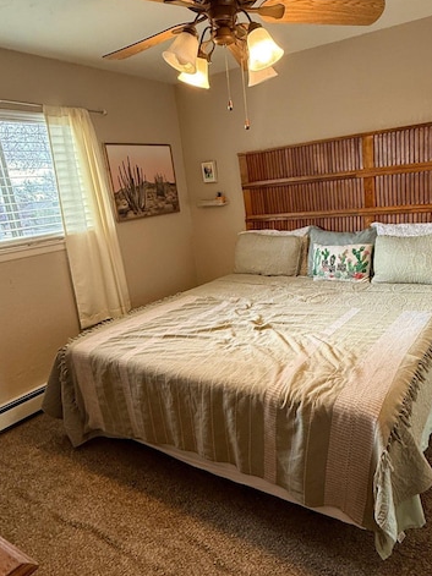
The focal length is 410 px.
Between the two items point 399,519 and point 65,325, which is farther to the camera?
point 65,325

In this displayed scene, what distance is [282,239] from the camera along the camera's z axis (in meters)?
3.43

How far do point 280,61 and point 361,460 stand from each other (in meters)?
3.16

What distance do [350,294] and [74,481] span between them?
1984 millimetres

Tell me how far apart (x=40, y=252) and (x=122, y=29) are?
5.16ft

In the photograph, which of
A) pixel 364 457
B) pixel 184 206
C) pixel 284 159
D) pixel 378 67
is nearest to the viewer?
pixel 364 457

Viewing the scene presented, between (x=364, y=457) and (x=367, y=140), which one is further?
(x=367, y=140)

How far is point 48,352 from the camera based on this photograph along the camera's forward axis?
3140 millimetres

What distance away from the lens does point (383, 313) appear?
2218 millimetres

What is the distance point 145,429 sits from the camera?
6.88ft

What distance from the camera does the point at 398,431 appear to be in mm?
1352

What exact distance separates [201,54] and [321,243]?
1.75 m

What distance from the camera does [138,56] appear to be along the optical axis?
10.3 ft

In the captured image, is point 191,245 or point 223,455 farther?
point 191,245

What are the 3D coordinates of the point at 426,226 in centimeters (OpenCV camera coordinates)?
(155, -44, 282)

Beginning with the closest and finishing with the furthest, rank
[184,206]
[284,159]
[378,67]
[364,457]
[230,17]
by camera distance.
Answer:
[364,457] → [230,17] → [378,67] → [284,159] → [184,206]

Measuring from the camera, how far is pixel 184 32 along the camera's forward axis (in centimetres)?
170

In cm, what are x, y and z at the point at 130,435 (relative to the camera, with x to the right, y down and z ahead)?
(-44, 80, 221)

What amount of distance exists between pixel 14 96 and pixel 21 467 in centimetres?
238

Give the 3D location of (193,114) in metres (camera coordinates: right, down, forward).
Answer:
(-0.18, -1.67, 4.01)

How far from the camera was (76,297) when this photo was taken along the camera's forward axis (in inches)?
129

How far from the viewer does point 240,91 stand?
3656 millimetres

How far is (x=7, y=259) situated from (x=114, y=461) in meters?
1.53
